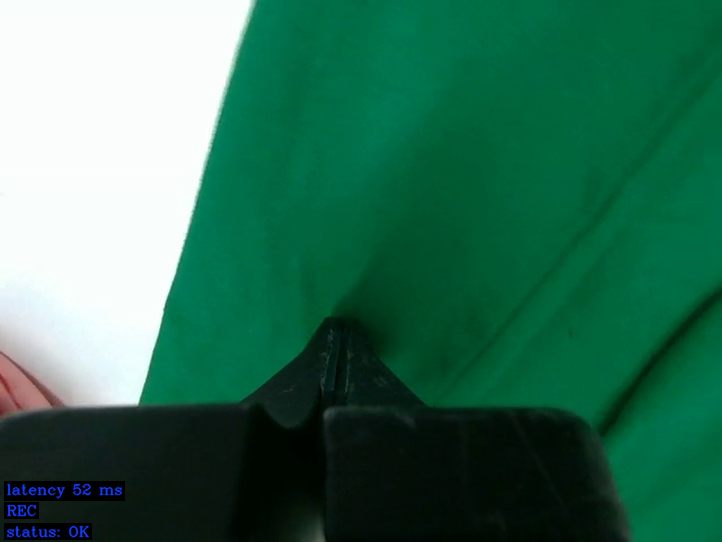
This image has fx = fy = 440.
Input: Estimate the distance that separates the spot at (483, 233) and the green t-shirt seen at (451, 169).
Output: Close to 0.020 m.
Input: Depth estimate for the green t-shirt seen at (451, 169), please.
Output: Approximately 0.120 m.
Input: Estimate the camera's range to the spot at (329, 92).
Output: Roughly 0.119 m from the viewpoint.
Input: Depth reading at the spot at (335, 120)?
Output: The spot at (335, 120) sits about 0.122 m away.
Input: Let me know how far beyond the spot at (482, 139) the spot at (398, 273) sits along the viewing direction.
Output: The gap is 0.020 m.
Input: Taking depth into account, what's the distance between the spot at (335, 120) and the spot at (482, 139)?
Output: About 0.040 m, straight-line.
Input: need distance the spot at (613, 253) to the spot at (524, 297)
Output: About 0.026 m apart.
